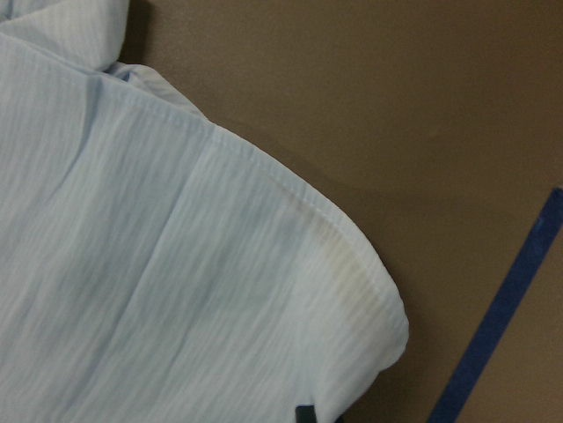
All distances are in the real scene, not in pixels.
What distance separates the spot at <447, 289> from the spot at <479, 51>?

10.5cm.

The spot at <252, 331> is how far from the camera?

18.2cm.

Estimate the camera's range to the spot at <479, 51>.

17.8cm.

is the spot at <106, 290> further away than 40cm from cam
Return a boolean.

False

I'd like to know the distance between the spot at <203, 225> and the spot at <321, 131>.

6.9cm.

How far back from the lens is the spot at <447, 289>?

17.8cm.

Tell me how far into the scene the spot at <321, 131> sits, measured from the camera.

18.7cm.

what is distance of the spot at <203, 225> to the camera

18.8cm.

